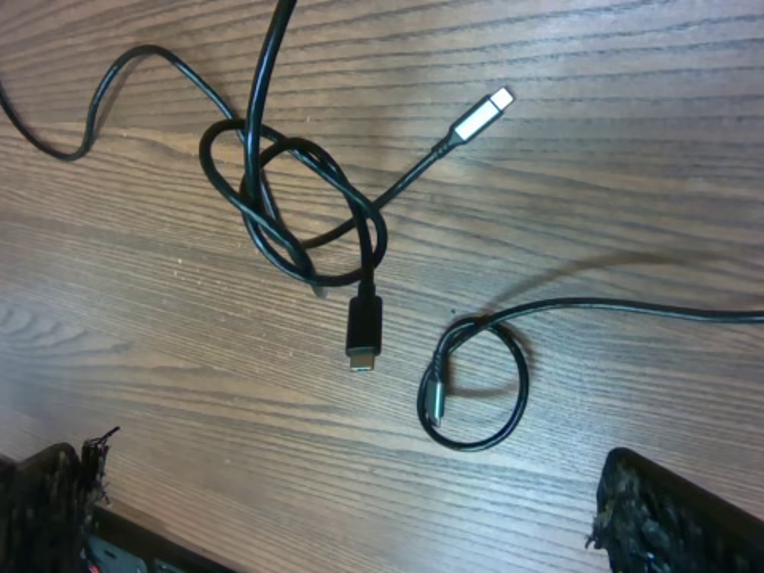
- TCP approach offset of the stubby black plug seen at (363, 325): 8.5 cm.
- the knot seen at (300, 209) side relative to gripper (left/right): Left.
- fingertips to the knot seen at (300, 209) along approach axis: 21.3 cm.
